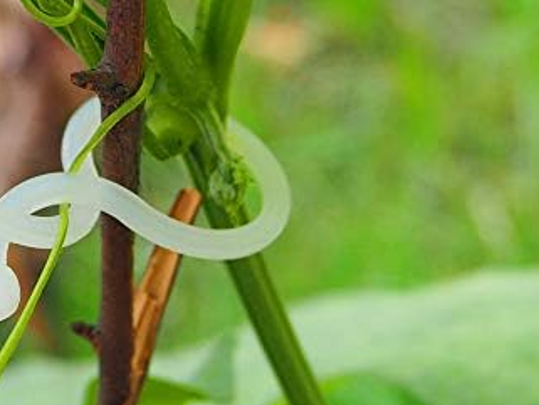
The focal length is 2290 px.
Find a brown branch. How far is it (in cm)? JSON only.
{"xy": [156, 293], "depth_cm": 36.1}
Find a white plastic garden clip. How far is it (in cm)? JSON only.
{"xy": [86, 204], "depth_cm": 32.1}
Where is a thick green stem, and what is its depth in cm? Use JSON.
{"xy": [291, 365], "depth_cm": 36.8}
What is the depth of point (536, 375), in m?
0.445
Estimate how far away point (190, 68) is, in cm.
33.2
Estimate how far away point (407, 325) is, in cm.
48.9
